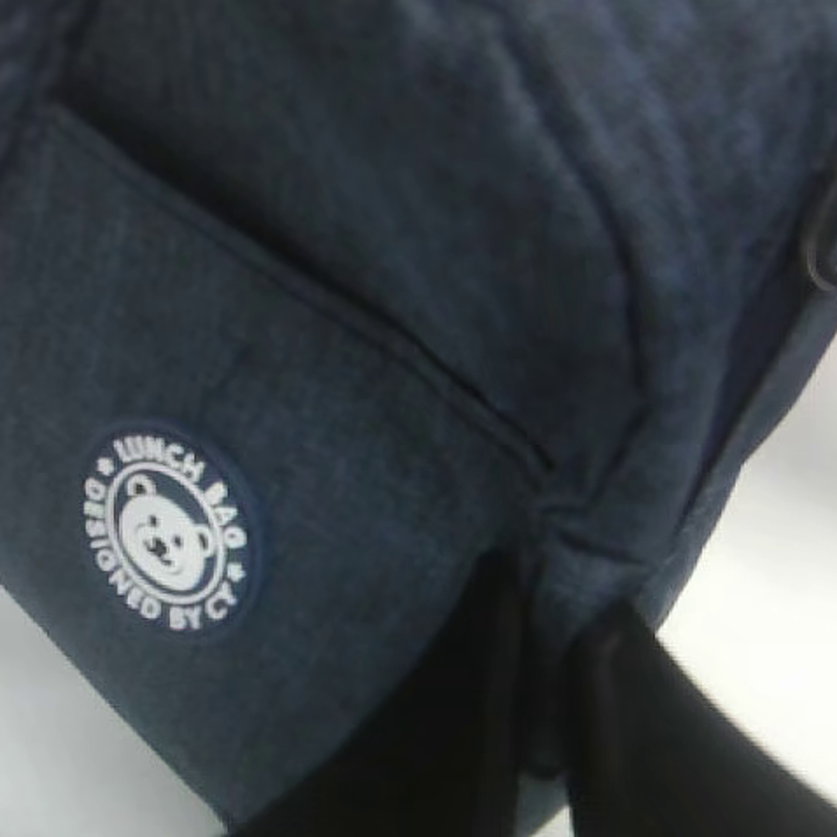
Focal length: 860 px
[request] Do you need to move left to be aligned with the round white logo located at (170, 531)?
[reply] yep
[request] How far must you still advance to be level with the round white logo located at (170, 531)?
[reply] 16mm
